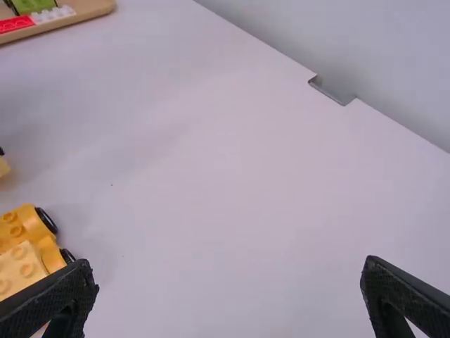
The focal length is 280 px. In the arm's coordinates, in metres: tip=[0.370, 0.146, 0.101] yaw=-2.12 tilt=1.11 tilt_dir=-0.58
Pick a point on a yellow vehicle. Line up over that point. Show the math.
Yellow vehicle: at (31, 255)
Going straight down, the gripper lands at: (215, 331)
Offset right in the picture ≈ -0.131 m
Offset up in the picture ≈ 0.040 m
Picture right, in the arm's axes = (cos(yaw), sin(yaw)) = (cos(-2.12), sin(-2.12)) = (-0.522, -0.853)
Picture up, in the arm's axes = (-sin(yaw), cos(yaw)) = (0.853, -0.522)
Move = offset right × picture right + offset up × picture up = -0.131 × (-0.522, -0.853) + 0.040 × (0.853, -0.522) = (0.103, 0.091) m
New position = tip + move = (0.370, 0.146) + (0.103, 0.091) = (0.473, 0.237) m
Length of the move = √(0.103² + 0.091²) = 0.137 m
Already lined up (within 0.02 m)? 0.137 ≥ 0.02, so no
